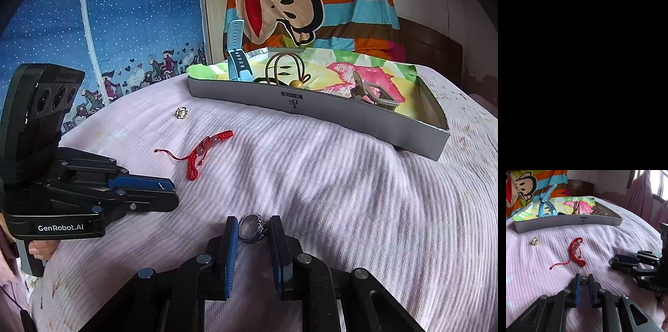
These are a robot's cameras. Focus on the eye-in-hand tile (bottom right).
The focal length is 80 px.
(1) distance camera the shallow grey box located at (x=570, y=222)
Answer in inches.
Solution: 7.1
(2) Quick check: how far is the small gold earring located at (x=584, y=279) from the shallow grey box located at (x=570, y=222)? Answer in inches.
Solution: 5.6
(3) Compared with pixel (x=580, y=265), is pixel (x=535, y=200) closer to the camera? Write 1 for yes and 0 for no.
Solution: 0
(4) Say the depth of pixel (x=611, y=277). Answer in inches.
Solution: 4.7
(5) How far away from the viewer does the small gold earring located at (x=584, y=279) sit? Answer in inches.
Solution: 4.1
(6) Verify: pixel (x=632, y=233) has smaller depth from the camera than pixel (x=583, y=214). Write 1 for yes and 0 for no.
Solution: 0
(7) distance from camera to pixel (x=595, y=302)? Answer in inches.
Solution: 2.5
